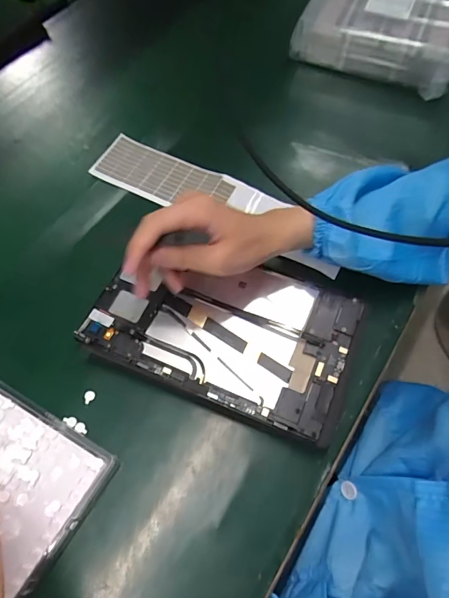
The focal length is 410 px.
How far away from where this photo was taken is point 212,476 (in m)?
0.337

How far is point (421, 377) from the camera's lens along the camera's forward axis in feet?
3.895

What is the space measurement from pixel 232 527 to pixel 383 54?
615 mm

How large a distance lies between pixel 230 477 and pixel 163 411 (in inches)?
3.37

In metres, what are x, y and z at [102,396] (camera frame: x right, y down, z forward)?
(-0.114, 0.093, 0.373)

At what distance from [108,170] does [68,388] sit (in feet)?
0.927

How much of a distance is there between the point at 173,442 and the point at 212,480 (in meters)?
0.048

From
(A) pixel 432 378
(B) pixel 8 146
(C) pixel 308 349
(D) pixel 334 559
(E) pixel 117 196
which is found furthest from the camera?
(A) pixel 432 378

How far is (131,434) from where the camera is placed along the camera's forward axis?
35.8cm

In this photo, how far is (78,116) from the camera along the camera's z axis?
57.0 cm

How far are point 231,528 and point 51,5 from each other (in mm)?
801

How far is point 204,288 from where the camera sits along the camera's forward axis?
0.401 meters

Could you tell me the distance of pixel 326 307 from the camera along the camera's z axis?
39.3cm

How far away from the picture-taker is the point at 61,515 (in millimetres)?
312

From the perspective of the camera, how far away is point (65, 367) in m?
0.390

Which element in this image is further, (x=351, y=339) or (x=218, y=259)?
(x=351, y=339)

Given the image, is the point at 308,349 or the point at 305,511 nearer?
the point at 305,511

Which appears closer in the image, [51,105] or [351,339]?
[351,339]

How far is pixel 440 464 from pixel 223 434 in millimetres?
186

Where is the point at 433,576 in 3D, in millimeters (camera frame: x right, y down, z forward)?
(127, 170, 235)

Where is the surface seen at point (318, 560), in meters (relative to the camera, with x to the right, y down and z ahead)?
(0.104, 0.290, 0.426)

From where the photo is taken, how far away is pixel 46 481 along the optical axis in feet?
1.070

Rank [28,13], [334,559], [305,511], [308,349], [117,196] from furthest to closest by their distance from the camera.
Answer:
[28,13] > [117,196] > [334,559] > [308,349] > [305,511]
